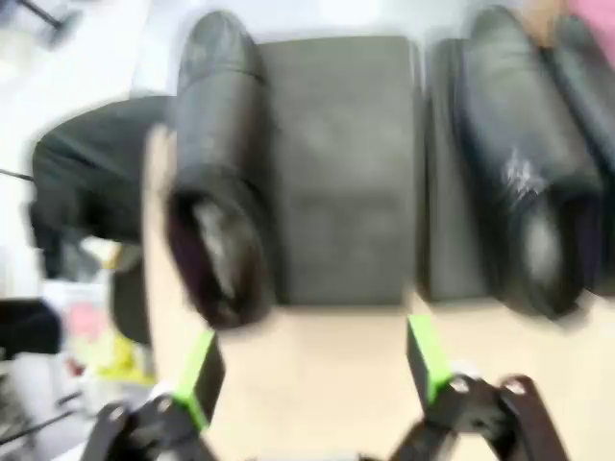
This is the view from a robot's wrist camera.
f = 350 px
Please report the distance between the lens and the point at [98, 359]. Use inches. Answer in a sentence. The point at [98, 359] appears at a camera distance of 48.1 inches.
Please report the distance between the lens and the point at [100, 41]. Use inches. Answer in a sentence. The point at [100, 41] appears at a camera distance of 58.2 inches.
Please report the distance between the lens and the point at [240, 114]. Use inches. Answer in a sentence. The point at [240, 114] appears at a camera distance of 9.4 inches.
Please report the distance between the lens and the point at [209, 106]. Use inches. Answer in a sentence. The point at [209, 106] appears at a camera distance of 9.1 inches.
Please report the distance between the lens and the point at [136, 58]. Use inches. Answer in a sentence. The point at [136, 58] appears at a camera distance of 55.2 inches.
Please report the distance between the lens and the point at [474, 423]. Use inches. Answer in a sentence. The point at [474, 423] appears at a camera distance of 3.3 inches.
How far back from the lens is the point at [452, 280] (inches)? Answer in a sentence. The distance from the camera to the point at [452, 280] comes out to 11.1 inches.
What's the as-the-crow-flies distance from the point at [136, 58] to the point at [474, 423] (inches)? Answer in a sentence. The point at [136, 58] and the point at [474, 423] are 72.2 inches apart.
